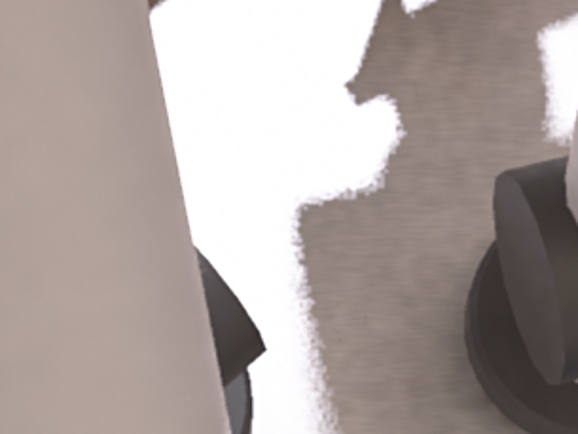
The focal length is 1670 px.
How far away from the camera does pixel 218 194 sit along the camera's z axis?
3.240 ft

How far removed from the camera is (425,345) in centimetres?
95.9

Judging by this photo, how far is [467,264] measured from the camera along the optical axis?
3.199ft

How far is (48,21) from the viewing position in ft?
1.078
